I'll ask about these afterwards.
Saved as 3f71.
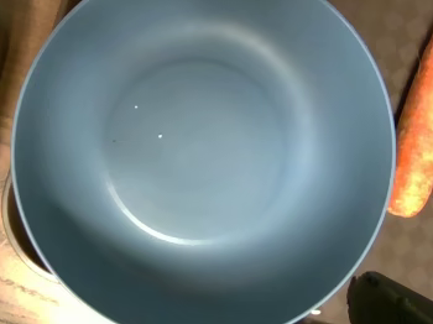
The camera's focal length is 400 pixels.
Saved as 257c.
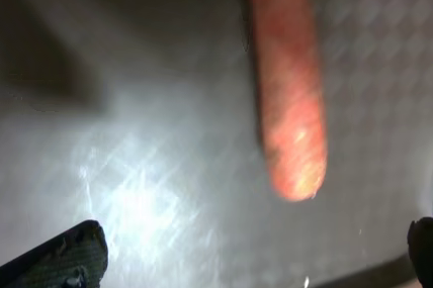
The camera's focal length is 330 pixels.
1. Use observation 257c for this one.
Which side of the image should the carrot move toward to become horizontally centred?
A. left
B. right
A
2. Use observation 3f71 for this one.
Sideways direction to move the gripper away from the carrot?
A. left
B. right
A
